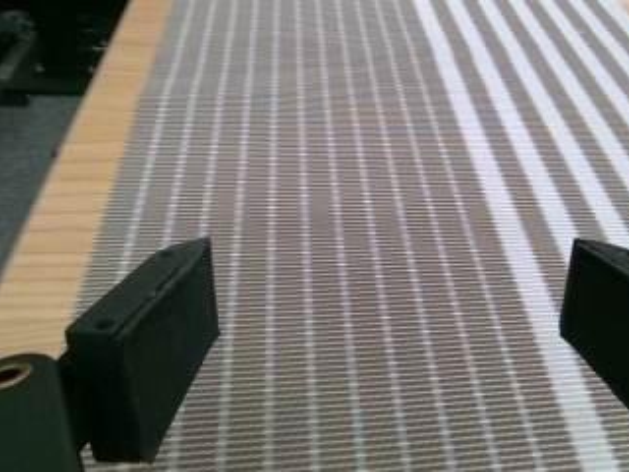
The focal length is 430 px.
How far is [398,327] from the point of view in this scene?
0.464ft

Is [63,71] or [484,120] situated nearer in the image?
[484,120]

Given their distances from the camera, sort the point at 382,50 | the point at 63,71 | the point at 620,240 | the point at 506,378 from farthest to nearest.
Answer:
the point at 63,71 → the point at 382,50 → the point at 620,240 → the point at 506,378

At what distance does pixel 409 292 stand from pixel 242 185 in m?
0.080

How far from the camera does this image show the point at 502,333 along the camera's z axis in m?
0.139

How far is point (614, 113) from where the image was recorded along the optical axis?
206mm

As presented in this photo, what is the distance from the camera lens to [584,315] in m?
0.081

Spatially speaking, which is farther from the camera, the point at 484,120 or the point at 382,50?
the point at 382,50

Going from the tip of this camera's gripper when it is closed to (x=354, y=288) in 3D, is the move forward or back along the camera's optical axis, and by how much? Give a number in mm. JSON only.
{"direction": "forward", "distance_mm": 39}

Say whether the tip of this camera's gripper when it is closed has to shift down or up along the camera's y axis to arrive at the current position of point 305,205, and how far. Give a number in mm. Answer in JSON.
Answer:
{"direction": "up", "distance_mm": 19}

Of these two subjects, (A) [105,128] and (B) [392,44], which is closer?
(A) [105,128]

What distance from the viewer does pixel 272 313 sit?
145mm

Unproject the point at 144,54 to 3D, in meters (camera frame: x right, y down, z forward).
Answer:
(-0.089, -0.096, 0.230)

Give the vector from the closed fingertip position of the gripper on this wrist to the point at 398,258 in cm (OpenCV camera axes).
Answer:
(1.1, 0.2, 4.6)

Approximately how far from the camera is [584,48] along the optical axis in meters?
0.243

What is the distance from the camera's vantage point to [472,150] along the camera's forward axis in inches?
7.49

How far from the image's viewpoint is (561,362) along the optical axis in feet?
0.437

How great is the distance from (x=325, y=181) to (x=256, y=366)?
0.081 metres

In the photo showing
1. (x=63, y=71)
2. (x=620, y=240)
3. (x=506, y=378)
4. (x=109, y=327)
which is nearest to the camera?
(x=109, y=327)

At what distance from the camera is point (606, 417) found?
0.123 m

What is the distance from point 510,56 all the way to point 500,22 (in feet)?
0.125

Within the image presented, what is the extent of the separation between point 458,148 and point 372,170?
4.4 centimetres

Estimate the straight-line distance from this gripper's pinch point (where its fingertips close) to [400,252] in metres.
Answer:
0.049

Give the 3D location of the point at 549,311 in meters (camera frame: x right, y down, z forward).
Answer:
(0.083, 0.027, 0.144)

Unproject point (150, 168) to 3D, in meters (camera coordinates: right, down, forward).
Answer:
(-0.068, -0.028, 0.183)

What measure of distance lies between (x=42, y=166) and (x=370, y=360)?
1.184m

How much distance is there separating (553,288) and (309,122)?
0.126 meters
